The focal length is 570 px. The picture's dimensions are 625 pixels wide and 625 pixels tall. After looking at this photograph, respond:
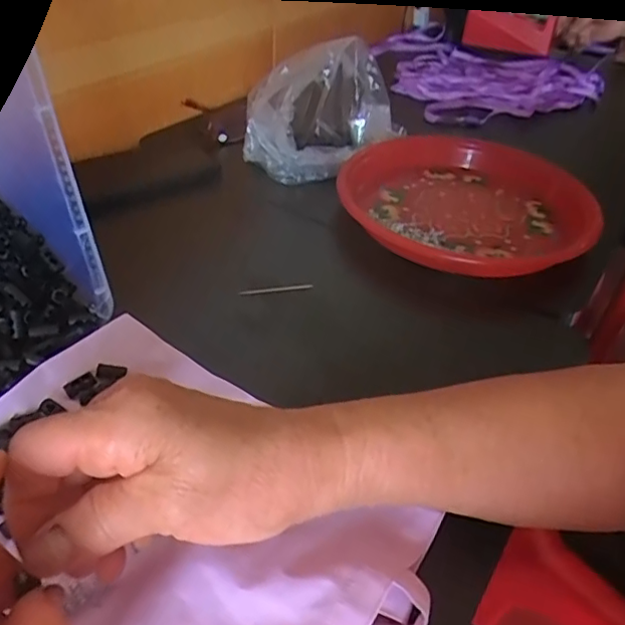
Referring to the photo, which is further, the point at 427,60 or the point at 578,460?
the point at 427,60

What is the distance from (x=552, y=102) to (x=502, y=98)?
0.077 meters

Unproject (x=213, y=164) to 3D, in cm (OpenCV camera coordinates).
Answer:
(-10.3, -15.3, 59.5)

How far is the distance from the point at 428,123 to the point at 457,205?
221mm

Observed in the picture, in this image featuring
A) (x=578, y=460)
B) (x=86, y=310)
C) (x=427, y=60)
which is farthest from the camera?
(x=427, y=60)

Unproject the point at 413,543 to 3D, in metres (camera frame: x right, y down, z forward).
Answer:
(0.051, 0.116, 0.290)

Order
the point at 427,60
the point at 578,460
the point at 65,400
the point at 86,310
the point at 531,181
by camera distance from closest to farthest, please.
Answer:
the point at 578,460 < the point at 65,400 < the point at 86,310 < the point at 531,181 < the point at 427,60

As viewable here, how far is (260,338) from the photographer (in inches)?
16.33

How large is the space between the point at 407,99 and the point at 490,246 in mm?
353

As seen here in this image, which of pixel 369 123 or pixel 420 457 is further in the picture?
pixel 369 123

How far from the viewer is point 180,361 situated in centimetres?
37.5

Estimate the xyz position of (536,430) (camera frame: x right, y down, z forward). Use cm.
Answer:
(10.5, 5.5, 26.9)

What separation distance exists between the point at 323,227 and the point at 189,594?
0.349m

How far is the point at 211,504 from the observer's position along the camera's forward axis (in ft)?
0.671

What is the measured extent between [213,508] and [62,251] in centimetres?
25.5

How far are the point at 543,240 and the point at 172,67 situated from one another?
42.7 cm

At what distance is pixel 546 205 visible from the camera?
1.830 ft

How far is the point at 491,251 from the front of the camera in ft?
1.621

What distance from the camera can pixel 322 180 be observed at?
58.7cm

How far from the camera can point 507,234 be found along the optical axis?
521 millimetres

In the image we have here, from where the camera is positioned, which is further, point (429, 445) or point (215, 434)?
point (429, 445)

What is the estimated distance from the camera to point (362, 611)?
0.248m

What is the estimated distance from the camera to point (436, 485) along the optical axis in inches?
10.12
